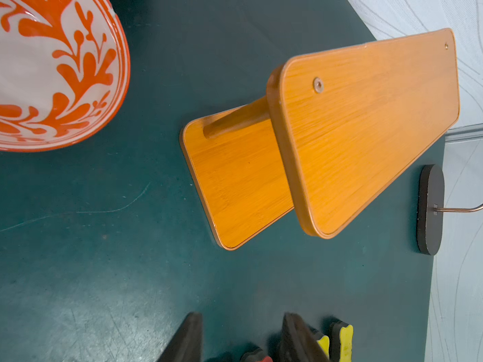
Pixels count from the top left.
Question: Relative to my fingertips, how far to the side is the patterned bowl at (26, 64)? (Unit: m) Use a full sentence.
Answer: Compared with the fingertips, the patterned bowl at (26, 64) sits off to the side by 0.145 m to the left.

Question: How far past the fingertips, in the pointing direction, is the patterned bowl at (26, 64)? (Unit: m) Use a full sentence.
Answer: The patterned bowl at (26, 64) lies ahead of the gripper tips, along the gripper axis, by 0.112 m.

Question: Up-down offset from the TCP line to the patterned bowl at (26, 64), per the wrist camera? (Unit: m) Use a full sentence.
Answer: In the gripper's frame, the patterned bowl at (26, 64)'s up/down displacement from the approach line is 0.094 m up.

